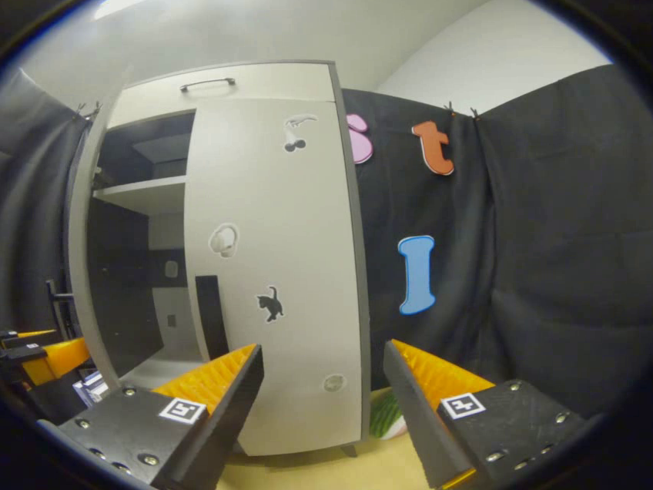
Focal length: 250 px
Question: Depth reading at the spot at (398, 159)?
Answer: 86.0 centimetres.

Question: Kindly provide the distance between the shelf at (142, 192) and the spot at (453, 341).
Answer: 123.4 centimetres.

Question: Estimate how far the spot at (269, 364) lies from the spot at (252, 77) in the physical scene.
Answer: 64.0 centimetres.

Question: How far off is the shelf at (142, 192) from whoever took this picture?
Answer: 37.1 centimetres.

